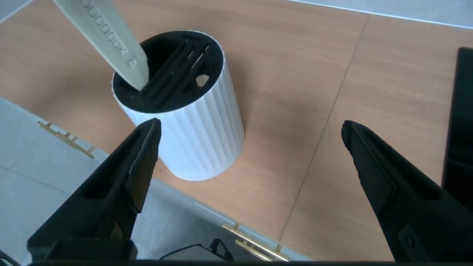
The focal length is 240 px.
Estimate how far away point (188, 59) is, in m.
0.32
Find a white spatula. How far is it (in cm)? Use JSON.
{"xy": [92, 15], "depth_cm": 22.0}
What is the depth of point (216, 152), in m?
0.37
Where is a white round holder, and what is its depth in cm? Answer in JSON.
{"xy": [194, 107], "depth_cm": 27.8}
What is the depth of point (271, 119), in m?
0.49
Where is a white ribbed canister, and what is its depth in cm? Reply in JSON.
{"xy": [202, 135], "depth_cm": 32.0}
